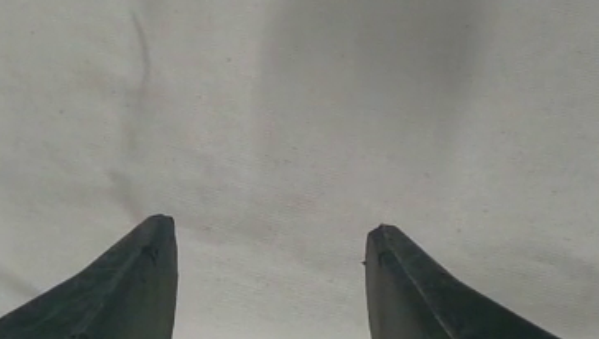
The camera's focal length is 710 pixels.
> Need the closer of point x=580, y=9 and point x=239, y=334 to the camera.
Looks like point x=580, y=9.
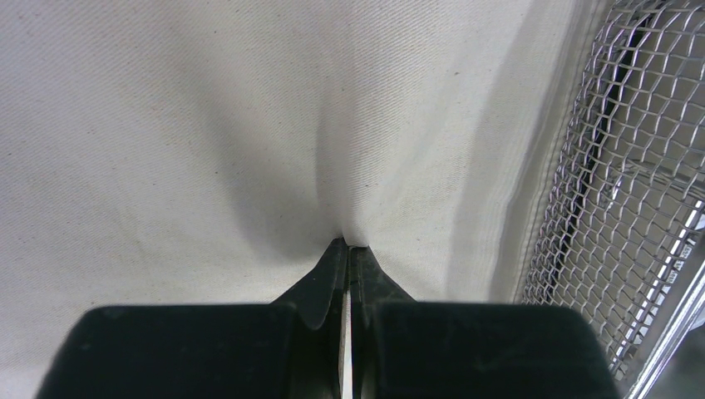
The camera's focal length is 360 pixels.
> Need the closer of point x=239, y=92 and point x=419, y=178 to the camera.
Looks like point x=239, y=92.
